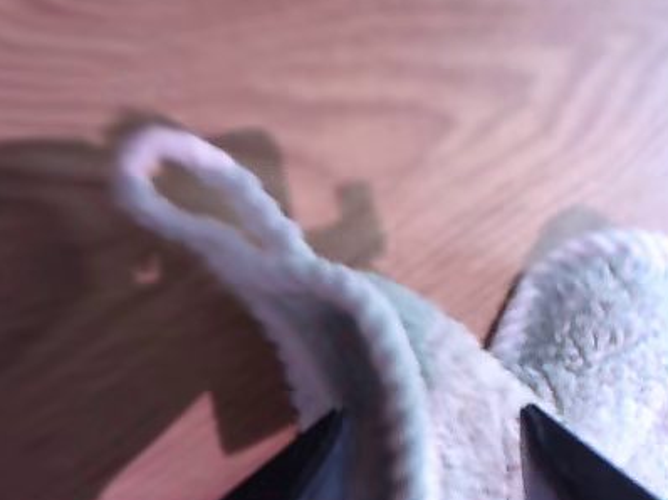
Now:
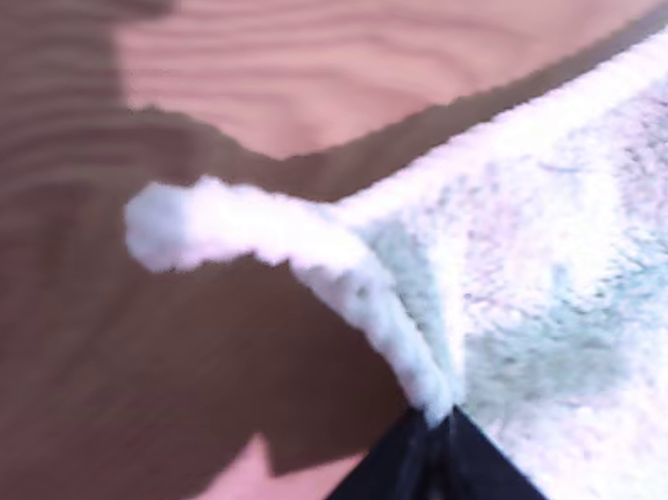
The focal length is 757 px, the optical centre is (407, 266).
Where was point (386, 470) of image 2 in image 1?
on the gripper
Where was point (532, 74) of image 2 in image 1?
[348, 220]
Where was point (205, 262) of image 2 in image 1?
moved
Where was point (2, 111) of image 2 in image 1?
out of view
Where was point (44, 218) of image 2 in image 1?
out of view
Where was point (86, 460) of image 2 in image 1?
out of view
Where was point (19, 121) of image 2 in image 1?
out of view
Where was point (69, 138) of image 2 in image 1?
out of view
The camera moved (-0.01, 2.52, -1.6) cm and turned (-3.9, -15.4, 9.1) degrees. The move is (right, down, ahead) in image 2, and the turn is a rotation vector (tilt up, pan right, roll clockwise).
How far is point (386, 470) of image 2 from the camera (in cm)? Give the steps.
Same point in image 1: it moves with the camera, so can't triangulate
Estimated depth: about 10.6 cm
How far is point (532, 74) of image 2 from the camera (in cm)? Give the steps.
Same point in image 1: (348, 220)
Lens distortion: small
With the camera's turn undone = (348, 220) rotated by (3.9, 15.4, -9.1) degrees = (542, 161)
Shift in y = 161 - 74 = 87 px
Pixels from centre = 161 - 266 = -105 px
Depth = (focal length * move down - pixels from centre * move ahead) / shift = (757 * 2.52 - (-105) * (-1.6)) / 87 = (1907.64 - 168) / 87 = 1739.64 / 87 = 20.0 cm
